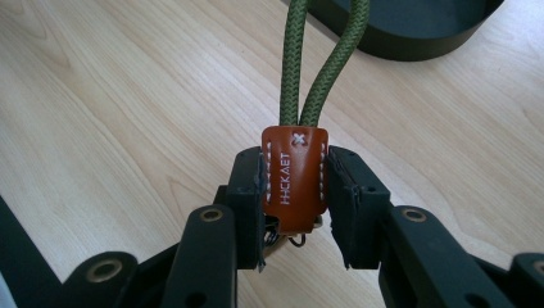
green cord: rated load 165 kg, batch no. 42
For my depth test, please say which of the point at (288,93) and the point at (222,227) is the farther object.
point at (288,93)
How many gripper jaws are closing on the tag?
Two
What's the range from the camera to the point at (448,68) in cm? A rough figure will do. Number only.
23
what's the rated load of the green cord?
165 kg
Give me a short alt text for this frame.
A black robot gripper holds a stitched brown tag on a looped green cord above a wood-grain surface.
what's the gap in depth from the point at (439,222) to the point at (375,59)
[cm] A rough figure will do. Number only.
17
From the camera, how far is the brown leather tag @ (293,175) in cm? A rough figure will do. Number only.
10
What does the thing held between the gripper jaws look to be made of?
It looks like leather with pale stitching.
